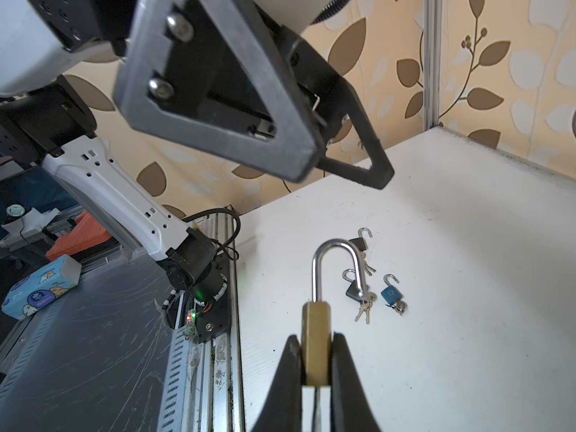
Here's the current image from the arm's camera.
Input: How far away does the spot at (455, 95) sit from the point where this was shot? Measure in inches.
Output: 25.8
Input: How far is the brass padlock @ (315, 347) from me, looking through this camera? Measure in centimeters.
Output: 8.0
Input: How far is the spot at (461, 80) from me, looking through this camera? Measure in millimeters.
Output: 618
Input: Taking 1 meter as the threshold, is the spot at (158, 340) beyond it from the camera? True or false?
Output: false
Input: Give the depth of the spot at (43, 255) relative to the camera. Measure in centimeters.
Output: 116.8
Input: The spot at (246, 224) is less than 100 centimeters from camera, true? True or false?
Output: true
